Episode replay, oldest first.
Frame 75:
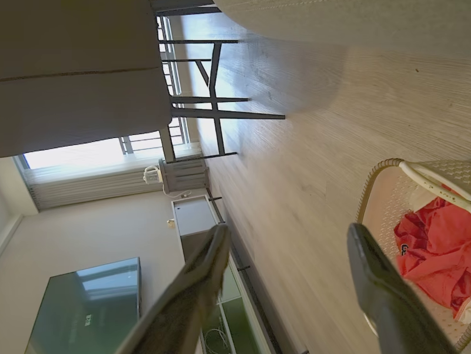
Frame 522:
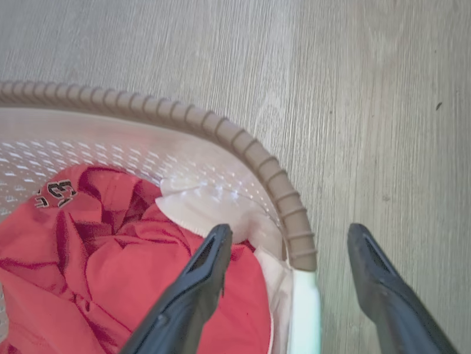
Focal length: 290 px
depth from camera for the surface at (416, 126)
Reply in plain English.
The distance from the camera to the surface at (416, 126) comes out to 23 cm.
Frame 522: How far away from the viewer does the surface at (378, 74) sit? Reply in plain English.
Along the camera's viewing axis, the surface at (378, 74) is 25 cm out.
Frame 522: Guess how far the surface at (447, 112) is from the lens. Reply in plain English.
The distance from the camera to the surface at (447, 112) comes out to 22 cm.
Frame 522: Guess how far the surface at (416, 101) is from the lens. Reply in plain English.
The camera is separated from the surface at (416, 101) by 23 cm.
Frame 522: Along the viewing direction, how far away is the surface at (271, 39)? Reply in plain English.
The estimated depth of the surface at (271, 39) from the camera is 29 cm.
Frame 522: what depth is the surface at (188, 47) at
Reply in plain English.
In camera coordinates, the surface at (188, 47) has a depth of 32 cm.
